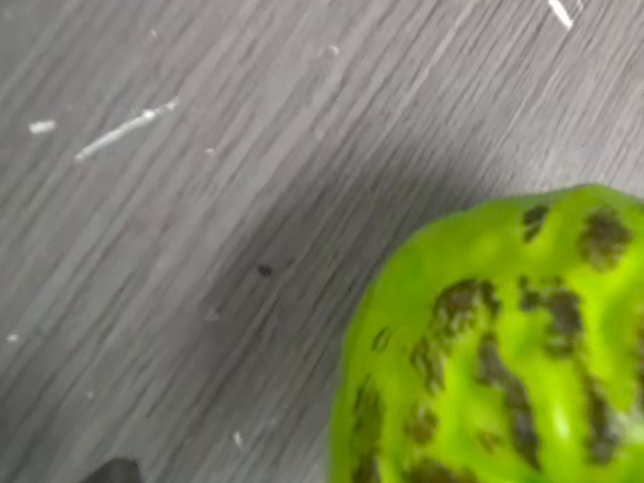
(1) How far from the camera would you say the point at (119, 271) is? Answer in a sentence.
Solution: As far as I can tell, the point at (119, 271) is 14.2 cm from the camera.
(2) If I drew a straight line from the point at (120, 322) to the point at (119, 271), how long would it be? Answer in a sentence.
Solution: The Euclidean distance from the point at (120, 322) to the point at (119, 271) measures 0.9 cm.
(3) How far from the camera would you say the point at (410, 433) is? Answer in a sentence.
Solution: The camera sees the point at (410, 433) at a depth of 8.3 cm.
(4) depth of the point at (365, 99)
Answer in a sentence.
Solution: The distance from the camera to the point at (365, 99) comes out to 14.3 cm.
(5) i need the depth for the point at (275, 399)
Answer in a sentence.
Solution: From the viewpoint of this photo, the point at (275, 399) is 14.7 cm away.
